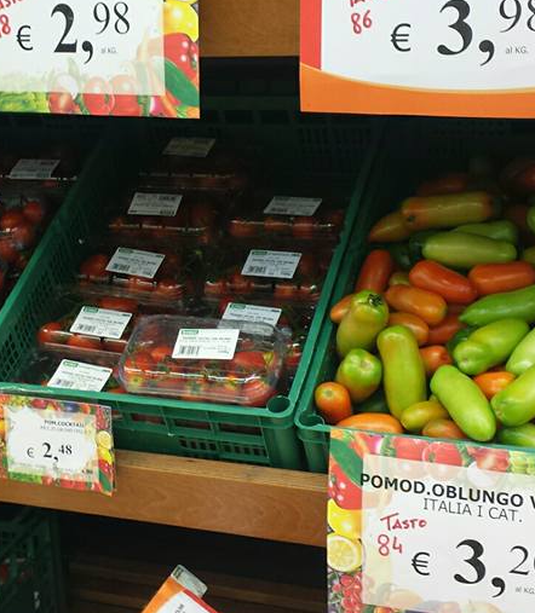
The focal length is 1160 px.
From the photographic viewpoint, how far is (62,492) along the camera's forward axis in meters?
1.48

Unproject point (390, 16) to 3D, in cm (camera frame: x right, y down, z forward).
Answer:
(12, -28, 112)

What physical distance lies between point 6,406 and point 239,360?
30 cm

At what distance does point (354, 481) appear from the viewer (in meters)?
1.28

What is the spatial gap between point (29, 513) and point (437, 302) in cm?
85

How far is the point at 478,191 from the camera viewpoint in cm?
165

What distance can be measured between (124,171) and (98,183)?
10 centimetres

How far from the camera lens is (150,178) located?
194 cm

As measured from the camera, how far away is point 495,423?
4.44ft

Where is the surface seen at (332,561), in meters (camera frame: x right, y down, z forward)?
(0.07, 0.28, 1.31)

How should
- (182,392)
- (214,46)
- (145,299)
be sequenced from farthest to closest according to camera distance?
(145,299)
(182,392)
(214,46)

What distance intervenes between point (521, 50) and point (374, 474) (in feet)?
1.54

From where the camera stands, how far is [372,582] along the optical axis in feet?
4.29

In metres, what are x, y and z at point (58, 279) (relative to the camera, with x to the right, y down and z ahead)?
(-0.32, -0.04, 1.78)

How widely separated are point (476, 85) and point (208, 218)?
768mm

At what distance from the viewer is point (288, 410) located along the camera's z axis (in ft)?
4.45

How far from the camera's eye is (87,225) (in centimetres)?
188

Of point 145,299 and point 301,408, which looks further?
point 145,299

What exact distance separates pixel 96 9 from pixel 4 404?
19.9 inches

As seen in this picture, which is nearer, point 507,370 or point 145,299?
point 507,370

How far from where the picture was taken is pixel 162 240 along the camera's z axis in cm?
182

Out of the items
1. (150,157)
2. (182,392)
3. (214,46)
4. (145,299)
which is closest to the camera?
(214,46)

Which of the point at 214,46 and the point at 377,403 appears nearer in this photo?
the point at 214,46
